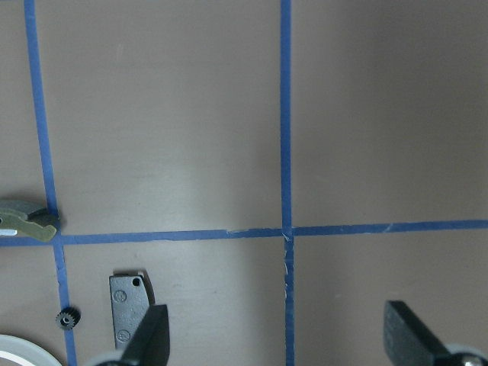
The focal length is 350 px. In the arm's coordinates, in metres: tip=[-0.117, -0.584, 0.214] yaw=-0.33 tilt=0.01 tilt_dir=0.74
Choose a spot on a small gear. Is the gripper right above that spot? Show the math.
Small gear: at (69, 318)
Spot straight below the gripper: (258, 219)
Gap right in the image ≈ -0.202 m
Gap up in the image ≈ -0.100 m
Image right, in the arm's axes = (cos(yaw), sin(yaw)) = (cos(-0.33), sin(-0.33)) = (0.946, -0.324)
Image up, in the arm's axes = (-sin(yaw), cos(yaw)) = (0.324, 0.946)
Move = gap right · image right + gap up · image up = -0.202 · (0.946, -0.324) + (-0.100) · (0.324, 0.946) = (-0.223, -0.029) m
Goal = tip + move = (-0.117, -0.584) + (-0.223, -0.029) = (-0.340, -0.613) m
Distance to move = √((-0.223)² + (-0.029)²) = 0.225 m
Lined up (within 0.02 m)? 0.225 ≥ 0.02, so no
